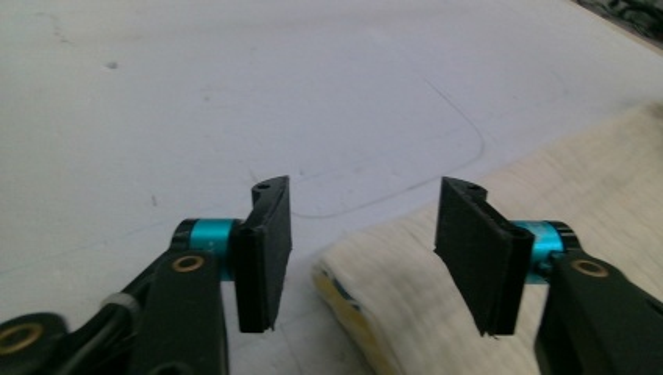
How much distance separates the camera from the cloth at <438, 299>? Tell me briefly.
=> Roughly 10.9 cm from the viewpoint.
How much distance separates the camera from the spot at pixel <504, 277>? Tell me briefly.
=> Roughly 7.0 cm from the viewpoint.
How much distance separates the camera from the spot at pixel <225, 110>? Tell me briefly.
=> Roughly 18.6 cm from the viewpoint.
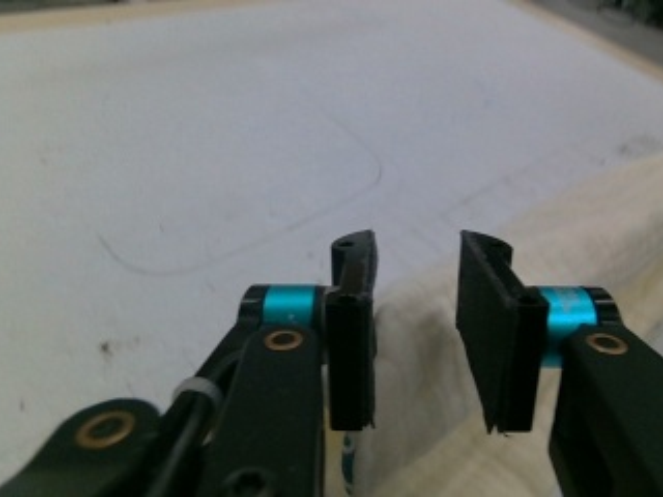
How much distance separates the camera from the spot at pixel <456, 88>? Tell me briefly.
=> Roughly 33.0 cm from the viewpoint.
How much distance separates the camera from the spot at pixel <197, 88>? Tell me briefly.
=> Roughly 28.4 cm from the viewpoint.
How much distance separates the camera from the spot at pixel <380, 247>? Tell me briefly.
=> Roughly 21.1 cm from the viewpoint.
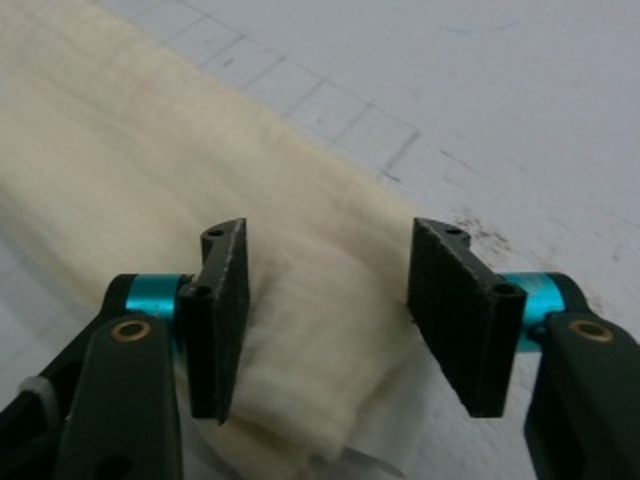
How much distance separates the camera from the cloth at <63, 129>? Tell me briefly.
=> Roughly 11.6 cm from the viewpoint.
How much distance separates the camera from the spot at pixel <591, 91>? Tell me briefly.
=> Roughly 17.7 cm from the viewpoint.
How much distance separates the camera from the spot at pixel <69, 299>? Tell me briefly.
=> Roughly 9.5 cm from the viewpoint.
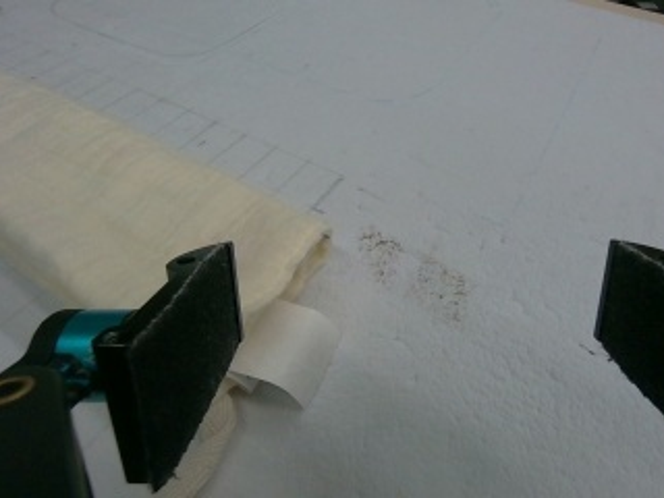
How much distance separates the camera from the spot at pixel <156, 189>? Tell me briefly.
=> Roughly 18.8 cm from the viewpoint.
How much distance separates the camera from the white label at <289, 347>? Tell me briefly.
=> Roughly 15.0 cm from the viewpoint.
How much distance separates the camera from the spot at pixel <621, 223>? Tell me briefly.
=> Roughly 18.5 cm from the viewpoint.
